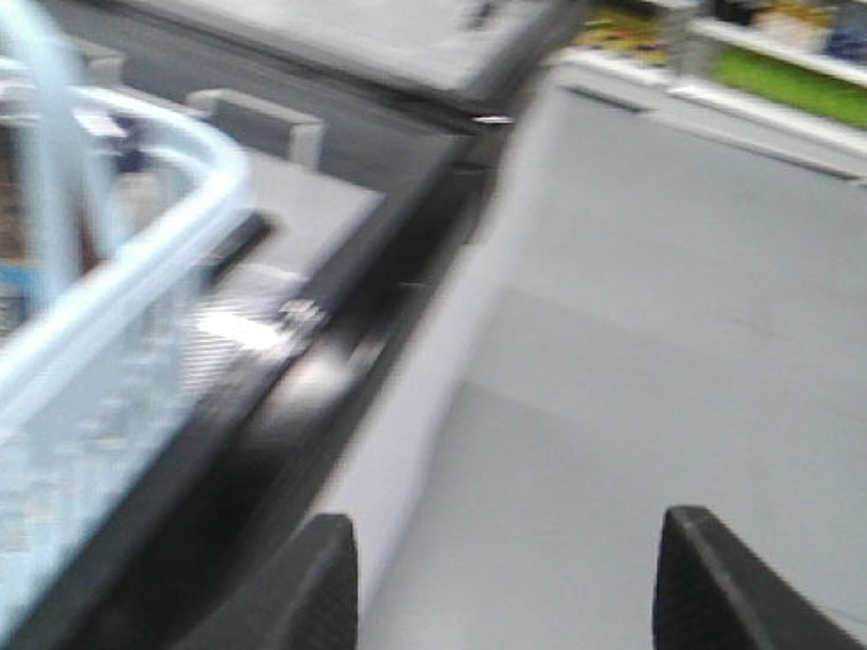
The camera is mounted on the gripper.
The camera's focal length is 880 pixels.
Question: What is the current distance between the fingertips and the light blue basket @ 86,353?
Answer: Approx. 9.7 inches

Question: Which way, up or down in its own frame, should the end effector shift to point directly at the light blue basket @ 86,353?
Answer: Down

